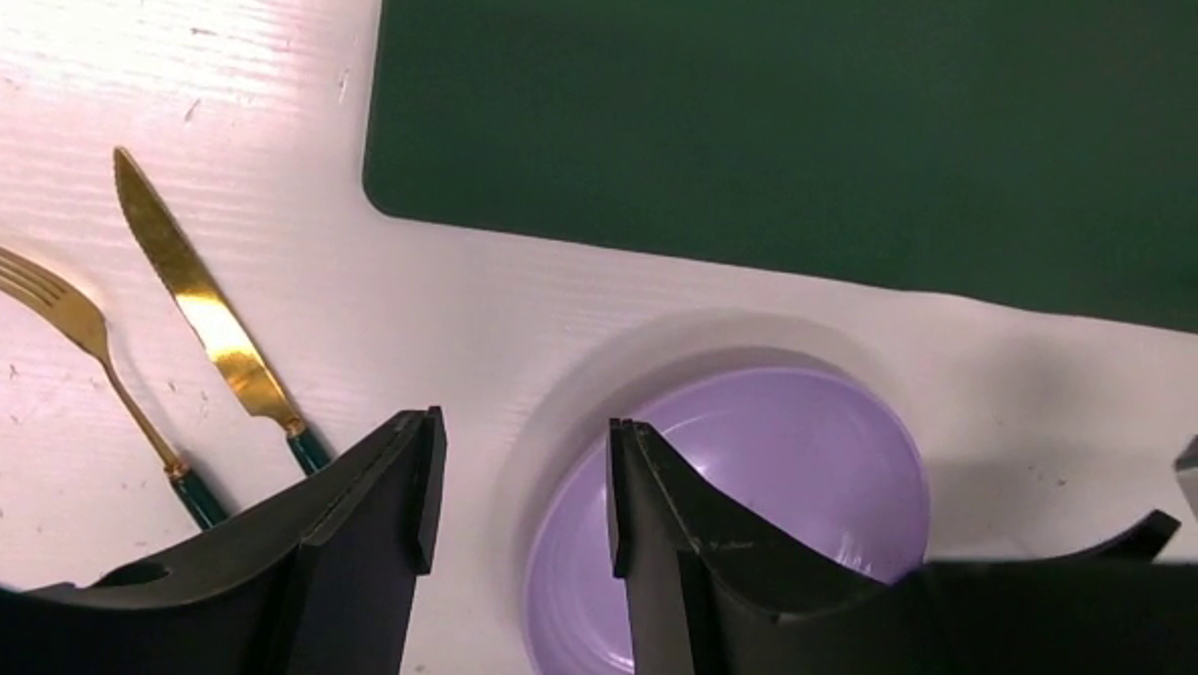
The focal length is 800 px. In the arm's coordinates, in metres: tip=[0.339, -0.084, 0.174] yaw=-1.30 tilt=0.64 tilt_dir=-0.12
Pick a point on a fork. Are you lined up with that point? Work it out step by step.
Fork: pixel (33, 285)
Where the gripper would land if it went straight down: (420, 265)
Offset right in the image ≈ -0.130 m
Offset up in the image ≈ 0.001 m
Image right, in the arm's axes = (cos(yaw), sin(yaw)) = (cos(-1.30), sin(-1.30)) = (0.267, -0.964)
Image up, in the arm's axes = (-sin(yaw), cos(yaw)) = (0.964, 0.267)
Move = offset right × image right + offset up × image up = -0.130 × (0.267, -0.964) + 0.001 × (0.964, 0.267) = (-0.034, 0.126) m
Goal = tip + move = (0.339, -0.084) + (-0.034, 0.126) = (0.305, 0.042) m
Distance to move = √((-0.034)² + 0.126²) = 0.131 m
Lined up (within 0.02 m)? 0.131 ≥ 0.02, so no
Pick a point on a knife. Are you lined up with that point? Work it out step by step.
Knife: pixel (231, 348)
Where the gripper would land if it went straight down: (420, 265)
Offset right in the image ≈ -0.071 m
Offset up in the image ≈ -0.027 m
Image right, in the arm's axes = (cos(yaw), sin(yaw)) = (cos(-1.30), sin(-1.30)) = (0.267, -0.964)
Image up, in the arm's axes = (-sin(yaw), cos(yaw)) = (0.964, 0.267)
Move = offset right × image right + offset up × image up = -0.071 × (0.267, -0.964) + (-0.027) × (0.964, 0.267) = (-0.045, 0.061) m
Goal = tip + move = (0.339, -0.084) + (-0.045, 0.061) = (0.294, -0.023) m
Distance to move = √((-0.045)² + 0.061²) = 0.076 m
Lined up (within 0.02 m)? 0.076 ≥ 0.02, so no
